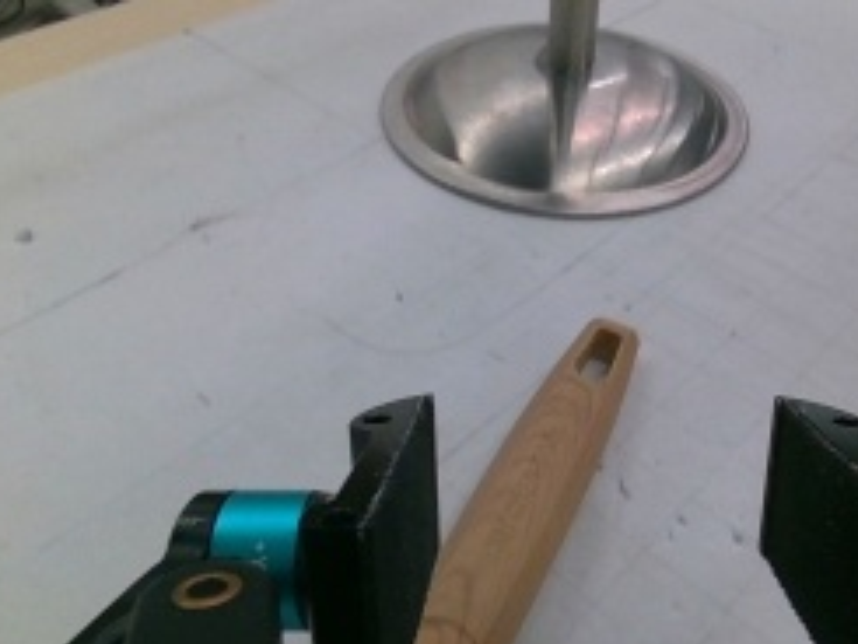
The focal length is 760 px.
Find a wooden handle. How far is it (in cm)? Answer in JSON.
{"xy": [499, 551], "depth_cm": 16.2}
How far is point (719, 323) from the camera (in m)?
0.237
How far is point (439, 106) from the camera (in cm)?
30.0
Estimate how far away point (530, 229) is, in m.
0.262
